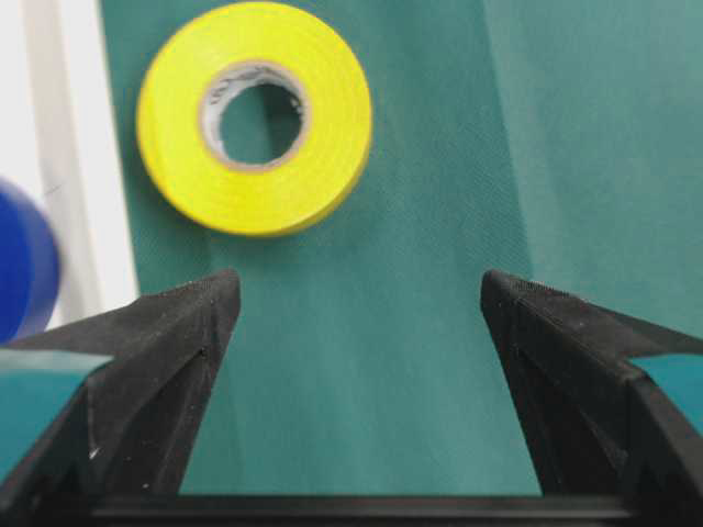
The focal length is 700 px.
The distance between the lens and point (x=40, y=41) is 24.2 cm.
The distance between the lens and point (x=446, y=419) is 22.6 cm.
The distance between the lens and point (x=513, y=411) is 22.5 cm.
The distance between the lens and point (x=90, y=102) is 19.5 cm.
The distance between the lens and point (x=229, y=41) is 22.2 cm.
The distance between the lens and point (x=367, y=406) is 22.8 cm.
